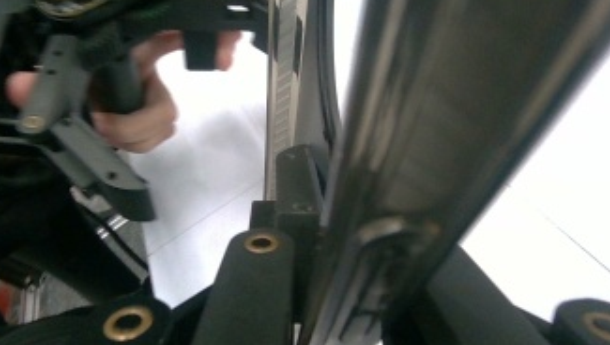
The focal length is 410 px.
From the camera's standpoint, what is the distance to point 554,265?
0.580 feet

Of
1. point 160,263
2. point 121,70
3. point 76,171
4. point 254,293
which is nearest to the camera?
point 254,293

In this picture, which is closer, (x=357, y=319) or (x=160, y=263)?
(x=357, y=319)

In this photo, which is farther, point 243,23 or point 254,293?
point 243,23

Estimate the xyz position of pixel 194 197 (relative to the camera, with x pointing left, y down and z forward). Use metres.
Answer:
(0.081, 0.018, 0.292)

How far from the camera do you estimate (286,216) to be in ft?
0.264

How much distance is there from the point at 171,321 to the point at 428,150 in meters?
0.042

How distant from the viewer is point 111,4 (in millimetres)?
158

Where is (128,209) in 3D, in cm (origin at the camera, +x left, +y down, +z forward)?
(6.5, 1.4, 14.7)

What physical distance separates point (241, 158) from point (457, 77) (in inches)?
10.45

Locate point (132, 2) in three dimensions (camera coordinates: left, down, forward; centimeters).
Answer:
(7.2, -7.1, 16.4)

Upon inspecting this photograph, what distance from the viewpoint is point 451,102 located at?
0.039 meters

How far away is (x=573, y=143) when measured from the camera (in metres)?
0.204

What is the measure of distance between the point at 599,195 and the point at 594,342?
15.7 cm

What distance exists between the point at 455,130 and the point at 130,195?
0.420 feet

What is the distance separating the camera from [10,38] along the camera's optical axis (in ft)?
0.510

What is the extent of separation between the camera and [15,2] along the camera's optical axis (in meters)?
0.153

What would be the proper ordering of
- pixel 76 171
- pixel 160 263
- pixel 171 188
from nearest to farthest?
1. pixel 76 171
2. pixel 160 263
3. pixel 171 188

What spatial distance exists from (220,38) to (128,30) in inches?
2.07

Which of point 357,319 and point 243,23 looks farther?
point 243,23

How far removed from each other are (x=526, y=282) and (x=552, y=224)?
1.18 inches

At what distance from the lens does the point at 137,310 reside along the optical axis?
5.8 cm

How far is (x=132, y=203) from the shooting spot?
5.71 inches
